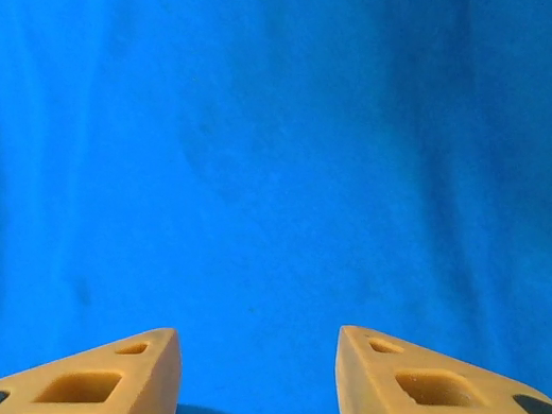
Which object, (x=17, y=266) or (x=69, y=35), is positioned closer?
(x=69, y=35)

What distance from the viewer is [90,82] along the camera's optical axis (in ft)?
0.686

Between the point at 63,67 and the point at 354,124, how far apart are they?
0.163 metres

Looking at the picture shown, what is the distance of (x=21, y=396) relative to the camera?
63 mm

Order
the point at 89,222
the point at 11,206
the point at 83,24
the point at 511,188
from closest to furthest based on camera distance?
the point at 511,188 < the point at 83,24 < the point at 89,222 < the point at 11,206

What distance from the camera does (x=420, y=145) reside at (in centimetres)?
14.3

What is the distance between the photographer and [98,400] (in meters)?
0.074

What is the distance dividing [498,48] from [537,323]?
0.087 meters

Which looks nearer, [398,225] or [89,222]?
[398,225]

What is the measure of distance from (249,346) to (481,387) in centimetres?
14.5

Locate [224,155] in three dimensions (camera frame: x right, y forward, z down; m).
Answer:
(-0.023, 0.182, -0.023)

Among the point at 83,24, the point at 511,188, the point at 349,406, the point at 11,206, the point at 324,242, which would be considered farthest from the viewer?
the point at 11,206

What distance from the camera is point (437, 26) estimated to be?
5.13 inches

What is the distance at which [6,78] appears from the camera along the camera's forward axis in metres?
0.243

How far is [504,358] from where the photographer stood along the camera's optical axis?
0.146 metres

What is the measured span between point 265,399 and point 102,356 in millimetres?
144

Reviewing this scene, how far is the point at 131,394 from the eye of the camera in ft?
0.211

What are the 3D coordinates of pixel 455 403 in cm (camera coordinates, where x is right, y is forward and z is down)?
(3.1, 7.3, 3.3)

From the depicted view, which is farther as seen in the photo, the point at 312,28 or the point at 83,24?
the point at 83,24

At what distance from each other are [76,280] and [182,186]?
0.110 m

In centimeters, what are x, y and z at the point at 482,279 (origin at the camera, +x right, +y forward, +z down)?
(6.9, 14.3, 2.4)

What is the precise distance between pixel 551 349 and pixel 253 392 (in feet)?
0.419

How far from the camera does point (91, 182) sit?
22.6cm
